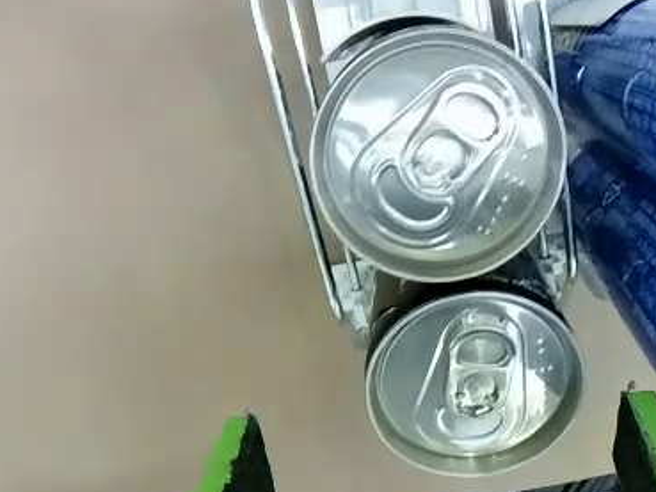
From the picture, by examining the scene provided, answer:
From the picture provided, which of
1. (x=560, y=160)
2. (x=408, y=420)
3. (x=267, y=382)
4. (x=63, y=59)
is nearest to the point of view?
(x=560, y=160)

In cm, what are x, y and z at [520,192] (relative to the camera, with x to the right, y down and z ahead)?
(3.9, -1.1, 12.8)

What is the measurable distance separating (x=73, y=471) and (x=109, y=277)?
13.3 centimetres

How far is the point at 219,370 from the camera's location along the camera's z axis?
0.299m

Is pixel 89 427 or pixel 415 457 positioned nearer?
pixel 415 457

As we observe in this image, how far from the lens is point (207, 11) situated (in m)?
0.240

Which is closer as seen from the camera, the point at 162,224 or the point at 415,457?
the point at 415,457

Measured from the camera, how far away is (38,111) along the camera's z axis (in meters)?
0.262

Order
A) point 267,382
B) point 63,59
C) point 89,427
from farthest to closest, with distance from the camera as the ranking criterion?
point 89,427, point 267,382, point 63,59

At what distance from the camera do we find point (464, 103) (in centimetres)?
12.4

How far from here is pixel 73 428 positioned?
32.5 centimetres

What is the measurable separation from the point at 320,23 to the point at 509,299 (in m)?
0.141

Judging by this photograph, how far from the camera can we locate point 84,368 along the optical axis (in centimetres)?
30.9

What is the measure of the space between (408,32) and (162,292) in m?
0.199

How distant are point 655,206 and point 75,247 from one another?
0.790ft

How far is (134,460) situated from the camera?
328mm

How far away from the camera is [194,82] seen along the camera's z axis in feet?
0.824

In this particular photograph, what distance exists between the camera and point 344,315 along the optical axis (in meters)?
0.277

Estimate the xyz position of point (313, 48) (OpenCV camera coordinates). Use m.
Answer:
(-0.006, -0.076, 0.241)

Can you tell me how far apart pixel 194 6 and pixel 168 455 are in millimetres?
223

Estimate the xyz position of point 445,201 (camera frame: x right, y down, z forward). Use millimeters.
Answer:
(24, -9, 130)

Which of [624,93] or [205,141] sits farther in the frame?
[205,141]

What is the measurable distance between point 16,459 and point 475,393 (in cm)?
30.9
